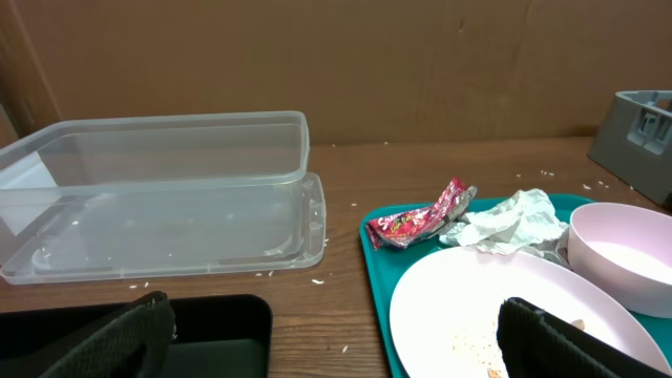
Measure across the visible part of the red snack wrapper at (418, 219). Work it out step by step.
True size ≈ 13.3 cm
Edge pixels: (372, 243), (475, 191)
Apparent size = √((475 - 372)² + (243 - 191)²) = 115 px
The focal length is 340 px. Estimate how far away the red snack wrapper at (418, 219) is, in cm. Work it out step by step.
Distance from the camera = focal length × true size / apparent size = 340 × 13.3 / 115 = 39.3 cm
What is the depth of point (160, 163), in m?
0.453
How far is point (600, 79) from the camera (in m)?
0.586
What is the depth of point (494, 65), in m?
0.563
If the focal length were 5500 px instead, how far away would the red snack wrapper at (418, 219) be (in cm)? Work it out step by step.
Distance from the camera = focal length × true size / apparent size = 5500 × 13.3 / 115 = 636.1 cm
